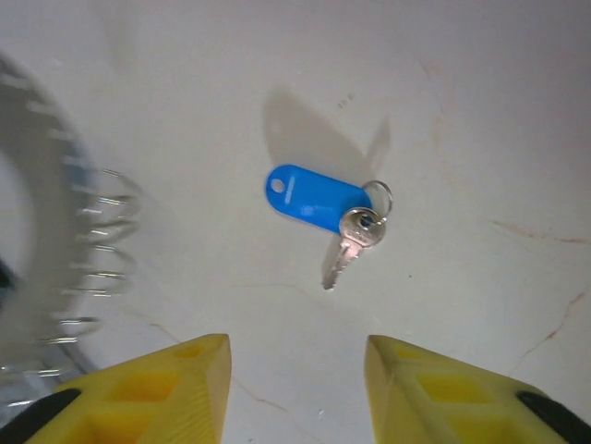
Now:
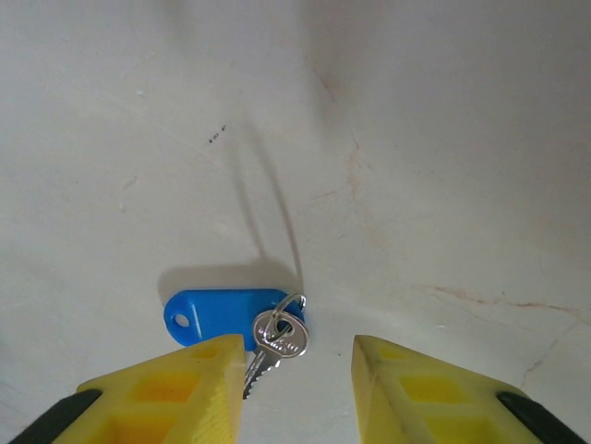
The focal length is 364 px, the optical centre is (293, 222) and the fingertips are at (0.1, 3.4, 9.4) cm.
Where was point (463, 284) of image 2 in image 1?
[516, 220]
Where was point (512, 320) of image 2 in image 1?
[556, 254]
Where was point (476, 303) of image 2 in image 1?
[527, 237]
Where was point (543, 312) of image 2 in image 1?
[584, 248]
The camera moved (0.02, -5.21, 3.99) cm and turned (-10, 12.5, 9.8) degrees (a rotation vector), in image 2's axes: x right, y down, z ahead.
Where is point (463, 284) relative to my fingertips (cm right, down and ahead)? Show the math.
Same point in image 1: (516, 220)
Lens distortion: small
Corrected for the turn = (516, 220) rotated by (10, -12.5, -9.8) degrees = (414, 130)
Shift in y = 130 − 284 = -154 px
Pixels from centre = 130 − 222 = -92 px
Depth = (focal length × move down − pixels from centre × move ahead) / shift = (364 × (-5.21) − (-92) × 3.99) / (-154) = (-1896.44 − (-367.08)) / (-154) = -1529.36 / (-154) = 9.9 cm
Right of the camera = (x − centre x) × depth / focal length = (463 − 293) × 9.9 / 364 = 4.6 cm
Down from the camera = (y − centre y) × depth / focal length = (284 − 222) × 9.9 / 364 = 1.7 cm
Offset = (right, down, depth) − fingertips = (4.6, 1.7, 9.9) − (0.1, 3.4, 9.4) = (4.5, -1.7, 0.5) cm
Between the fingers? maybe
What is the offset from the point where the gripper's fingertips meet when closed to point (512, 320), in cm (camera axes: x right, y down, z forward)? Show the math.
Same point in image 1: (556, 254)
Lens distortion: small
Corrected for the turn = (556, 254) rotated by (10, -12.5, -9.8) degrees = (448, 156)
Shift in y = 156 − 320 = -164 px
Pixels from centre = 156 − 222 = -66 px
Depth = (focal length × move down − pixels from centre × move ahead) / shift = (364 × (-5.21) − (-66) × 3.99) / (-164) = (-1896.44 − (-263.34)) / (-164) = -1633.1 / (-164) = 10.0 cm
Right of the camera = (x − centre x) × depth / focal length = (512 − 293) × 10.0 / 364 = 6.0 cm
Down from the camera = (y − centre y) × depth / focal length = (320 − 222) × 10.0 / 364 = 2.7 cm
Offset = (right, down, depth) − fingertips = (6.0, 2.7, 10.0) − (0.1, 3.4, 9.4) = (5.9, -0.7, 0.6) cm
Between the fingers? no
